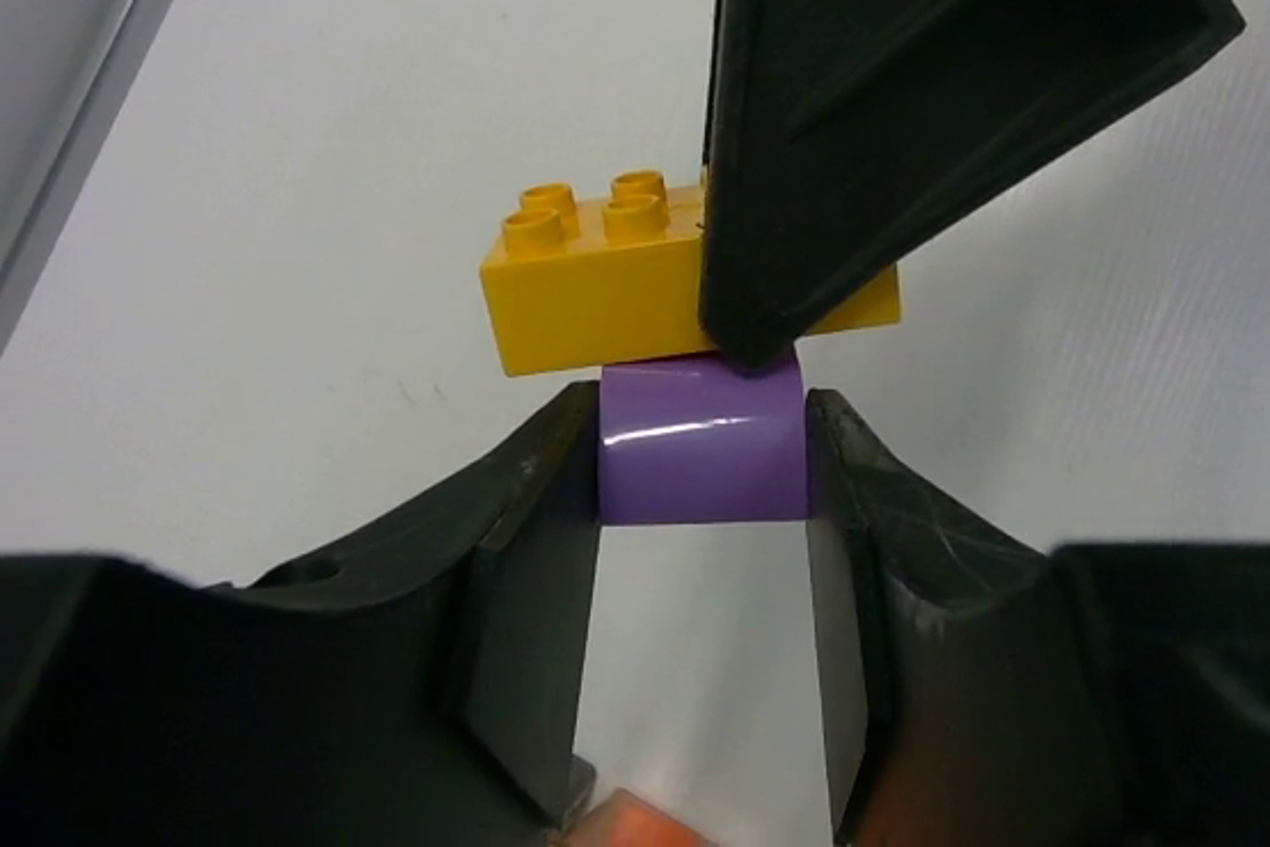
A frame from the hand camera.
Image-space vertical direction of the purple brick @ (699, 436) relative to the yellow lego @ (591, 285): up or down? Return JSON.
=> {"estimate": "down"}
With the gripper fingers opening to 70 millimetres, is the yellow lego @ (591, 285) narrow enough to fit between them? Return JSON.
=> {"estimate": true}
